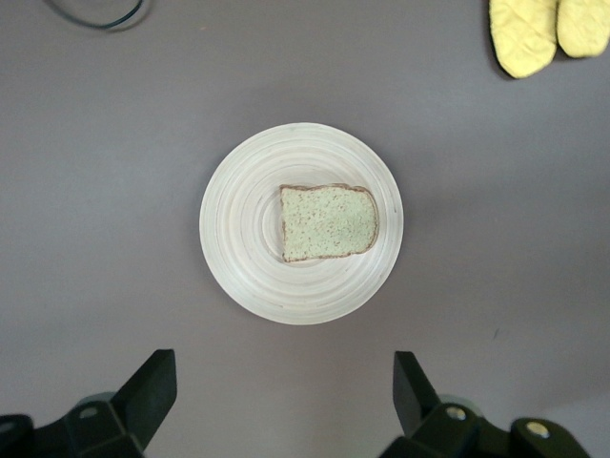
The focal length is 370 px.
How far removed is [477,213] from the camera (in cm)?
60.7

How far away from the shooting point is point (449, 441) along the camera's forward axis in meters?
0.092

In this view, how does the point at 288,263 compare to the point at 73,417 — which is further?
the point at 288,263

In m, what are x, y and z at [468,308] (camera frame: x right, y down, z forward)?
(0.277, 0.130, 0.635)

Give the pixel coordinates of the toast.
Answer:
(327,221)

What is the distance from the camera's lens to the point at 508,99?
57.6cm

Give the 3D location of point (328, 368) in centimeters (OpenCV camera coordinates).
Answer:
(3.5, 23.5, 63.9)

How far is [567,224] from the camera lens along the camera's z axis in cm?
62.0

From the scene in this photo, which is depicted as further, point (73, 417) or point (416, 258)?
point (416, 258)

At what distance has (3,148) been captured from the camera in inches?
21.09

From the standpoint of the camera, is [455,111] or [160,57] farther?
[455,111]

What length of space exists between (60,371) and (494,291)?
73.9 centimetres

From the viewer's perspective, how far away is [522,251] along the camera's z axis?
2.044 ft

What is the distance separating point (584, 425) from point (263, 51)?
874 mm

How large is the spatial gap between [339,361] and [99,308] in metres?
0.405

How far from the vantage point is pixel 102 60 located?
1.722 ft

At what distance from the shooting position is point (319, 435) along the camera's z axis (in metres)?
0.658

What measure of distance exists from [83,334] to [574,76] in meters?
0.884
